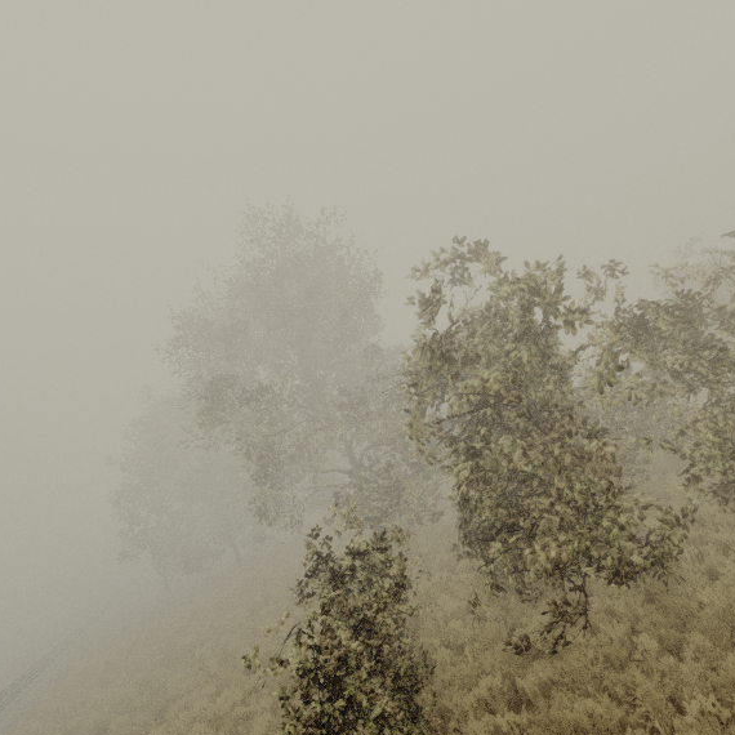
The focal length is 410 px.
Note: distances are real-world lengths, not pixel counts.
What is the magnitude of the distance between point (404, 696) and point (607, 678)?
309cm

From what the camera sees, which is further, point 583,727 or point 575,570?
point 575,570

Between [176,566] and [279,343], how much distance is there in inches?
959

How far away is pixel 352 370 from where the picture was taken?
23.7 metres

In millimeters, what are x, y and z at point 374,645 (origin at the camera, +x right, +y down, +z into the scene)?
(102, 3802, 5619)

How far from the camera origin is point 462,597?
35.5 feet

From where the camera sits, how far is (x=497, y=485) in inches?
304

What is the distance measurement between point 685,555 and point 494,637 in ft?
13.9

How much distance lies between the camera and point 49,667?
2912cm

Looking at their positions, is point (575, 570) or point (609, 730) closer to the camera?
point (609, 730)

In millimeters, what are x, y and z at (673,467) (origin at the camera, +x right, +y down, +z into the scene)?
(9936, 3241, 13101)

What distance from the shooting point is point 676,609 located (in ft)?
22.2

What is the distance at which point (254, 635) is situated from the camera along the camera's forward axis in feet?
54.2

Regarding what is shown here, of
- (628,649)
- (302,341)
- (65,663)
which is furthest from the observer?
(65,663)

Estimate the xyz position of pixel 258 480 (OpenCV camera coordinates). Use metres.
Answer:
(-4.32, 4.49, 16.50)

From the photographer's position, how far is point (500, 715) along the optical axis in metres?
6.59

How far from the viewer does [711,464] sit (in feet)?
23.4

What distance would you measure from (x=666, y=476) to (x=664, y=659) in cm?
919

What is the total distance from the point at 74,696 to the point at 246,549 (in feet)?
87.5

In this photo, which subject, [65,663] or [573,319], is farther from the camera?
[65,663]

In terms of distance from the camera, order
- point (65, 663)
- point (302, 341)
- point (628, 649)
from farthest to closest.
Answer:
point (65, 663), point (302, 341), point (628, 649)

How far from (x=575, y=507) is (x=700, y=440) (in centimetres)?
278

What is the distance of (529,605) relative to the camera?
31.0 feet
